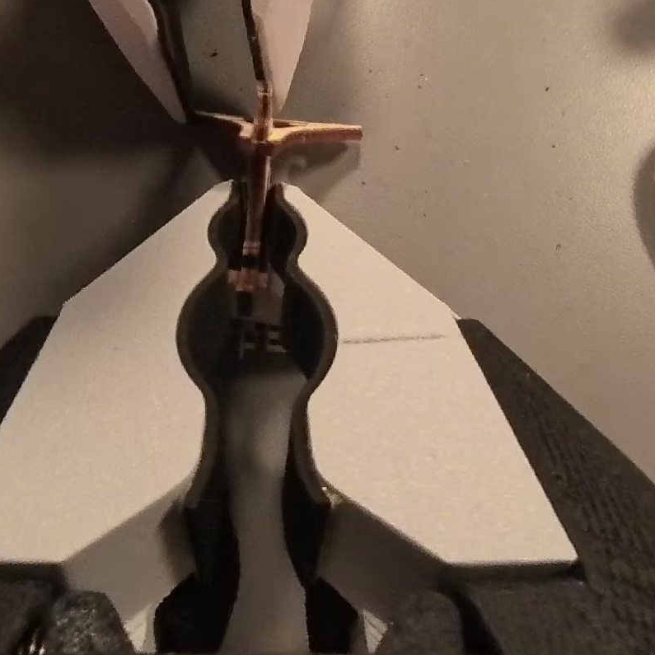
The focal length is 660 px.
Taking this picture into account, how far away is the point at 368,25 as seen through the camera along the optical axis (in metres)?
0.16

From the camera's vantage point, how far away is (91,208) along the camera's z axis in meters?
0.15

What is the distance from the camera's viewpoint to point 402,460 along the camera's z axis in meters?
0.08

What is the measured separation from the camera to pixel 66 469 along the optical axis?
0.242 feet

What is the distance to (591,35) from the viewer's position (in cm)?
16.6
